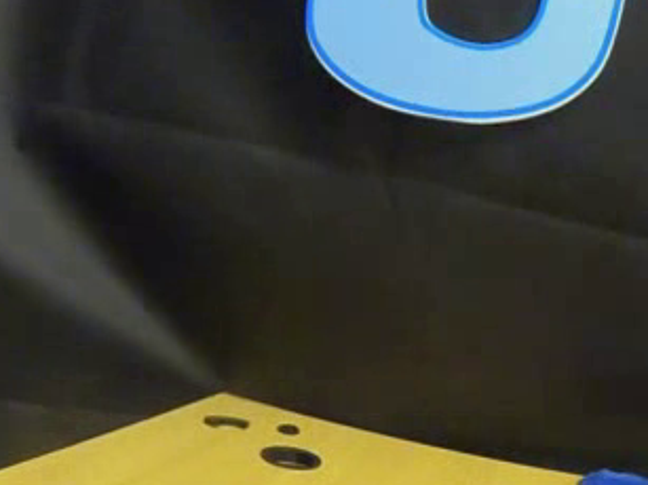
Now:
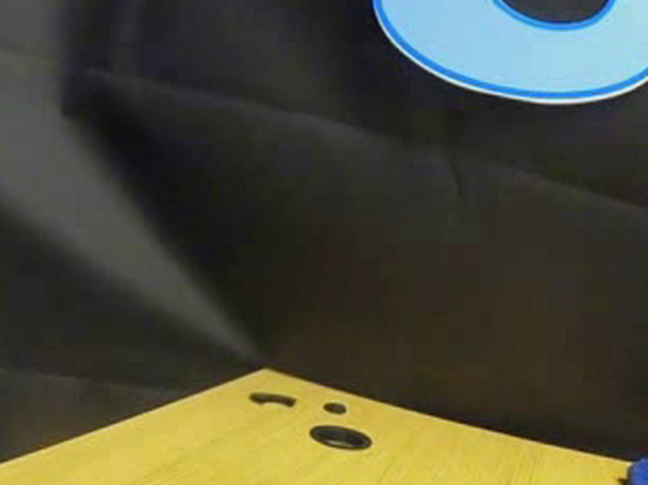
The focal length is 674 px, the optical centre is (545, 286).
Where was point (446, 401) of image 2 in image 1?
[395, 420]
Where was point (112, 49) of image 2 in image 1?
[63, 82]
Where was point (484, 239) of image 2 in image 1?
[423, 258]
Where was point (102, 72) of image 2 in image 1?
[53, 105]
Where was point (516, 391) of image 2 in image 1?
[463, 408]
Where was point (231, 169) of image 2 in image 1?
[177, 198]
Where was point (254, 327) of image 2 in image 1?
[207, 352]
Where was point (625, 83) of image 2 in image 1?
[555, 99]
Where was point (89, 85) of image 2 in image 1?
[41, 118]
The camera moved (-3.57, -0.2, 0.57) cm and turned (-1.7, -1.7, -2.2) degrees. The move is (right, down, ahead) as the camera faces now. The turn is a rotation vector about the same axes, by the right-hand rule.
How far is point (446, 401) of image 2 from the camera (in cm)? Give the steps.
Same point in image 1: (395, 420)
Lens distortion: too large to triangulate
Estimated depth ≈ 63.4 cm
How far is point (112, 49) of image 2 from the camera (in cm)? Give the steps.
Same point in image 1: (63, 82)
Lens distortion: too large to triangulate
Estimated depth ≈ 51.2 cm
